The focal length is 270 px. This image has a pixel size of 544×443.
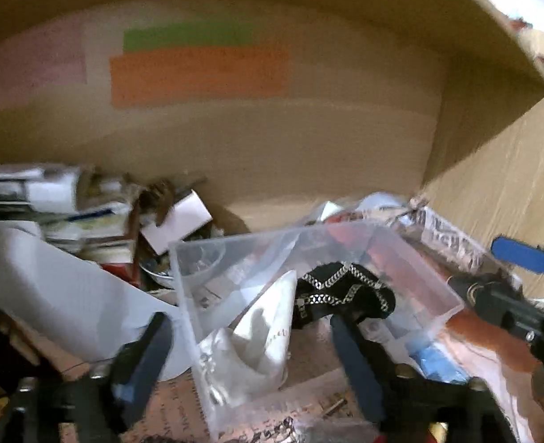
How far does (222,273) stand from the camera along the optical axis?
0.305 m

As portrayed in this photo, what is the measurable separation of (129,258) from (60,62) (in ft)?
0.772

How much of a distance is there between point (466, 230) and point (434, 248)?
7.6 centimetres

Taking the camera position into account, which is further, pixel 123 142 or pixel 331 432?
pixel 123 142

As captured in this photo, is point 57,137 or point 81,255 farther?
point 57,137

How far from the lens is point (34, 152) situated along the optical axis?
0.225 meters

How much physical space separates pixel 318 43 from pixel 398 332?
0.364 meters

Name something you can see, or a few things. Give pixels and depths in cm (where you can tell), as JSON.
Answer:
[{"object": "orange note", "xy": [200, 74], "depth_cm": 27.1}, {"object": "clear plastic bin", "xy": [422, 283]}, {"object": "wooden back wall", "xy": [253, 146], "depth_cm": 34.4}, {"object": "green note", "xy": [188, 34], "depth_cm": 23.9}, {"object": "white cloth pouch", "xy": [268, 337], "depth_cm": 17.2}, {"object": "large white sheet", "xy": [75, 297], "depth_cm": 18.1}]

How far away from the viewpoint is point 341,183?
1.415 feet

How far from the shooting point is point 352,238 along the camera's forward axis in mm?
352

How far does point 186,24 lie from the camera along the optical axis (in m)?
0.231

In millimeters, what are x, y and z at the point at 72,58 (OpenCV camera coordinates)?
(-209, -184, 196)

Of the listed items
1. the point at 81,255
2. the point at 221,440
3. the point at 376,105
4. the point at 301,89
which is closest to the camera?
the point at 221,440

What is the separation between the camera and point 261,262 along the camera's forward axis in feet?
1.063

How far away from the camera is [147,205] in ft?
0.882

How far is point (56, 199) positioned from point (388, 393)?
0.229 metres

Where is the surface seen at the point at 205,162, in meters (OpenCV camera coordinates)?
(-0.082, -0.075, 0.331)

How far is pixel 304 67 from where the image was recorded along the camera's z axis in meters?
0.308
